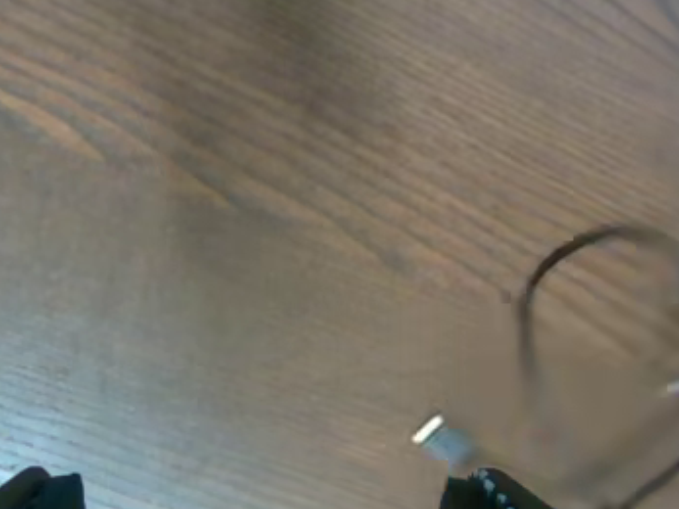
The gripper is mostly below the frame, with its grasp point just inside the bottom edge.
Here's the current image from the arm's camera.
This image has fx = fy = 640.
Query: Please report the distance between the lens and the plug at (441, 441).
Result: roughly 36.7 cm
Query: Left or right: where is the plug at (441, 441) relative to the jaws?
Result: right
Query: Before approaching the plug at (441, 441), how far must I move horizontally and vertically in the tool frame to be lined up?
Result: 10.2 cm to the right, 17.3 cm down
